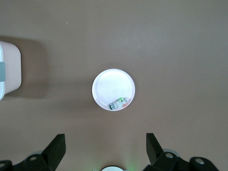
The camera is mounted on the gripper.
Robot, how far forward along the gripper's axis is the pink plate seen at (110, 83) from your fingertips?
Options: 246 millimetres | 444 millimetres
444 millimetres
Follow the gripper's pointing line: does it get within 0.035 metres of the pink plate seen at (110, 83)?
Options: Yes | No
Yes
